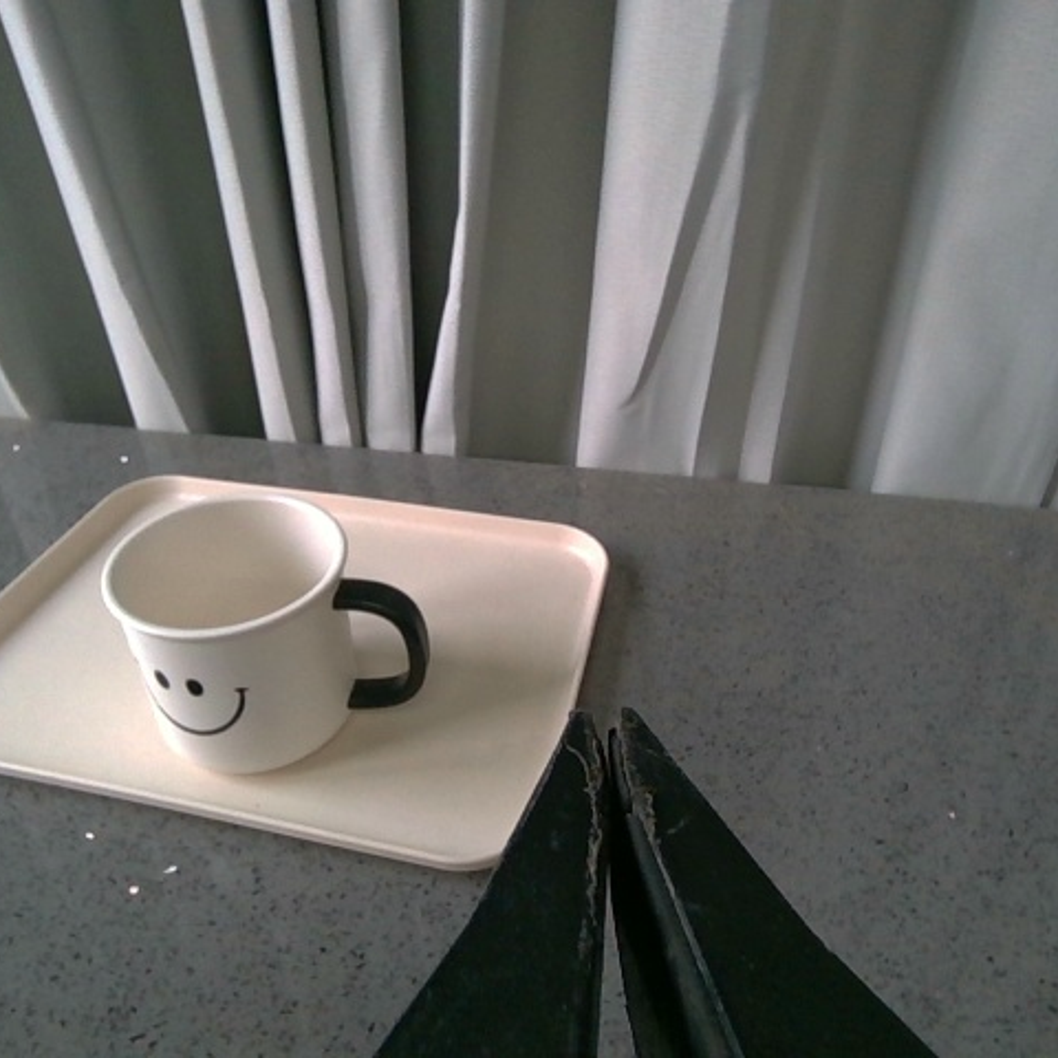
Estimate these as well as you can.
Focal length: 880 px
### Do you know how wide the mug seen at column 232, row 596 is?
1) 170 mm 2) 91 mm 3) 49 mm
2)

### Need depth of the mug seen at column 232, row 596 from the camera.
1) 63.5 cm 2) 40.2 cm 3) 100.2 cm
2)

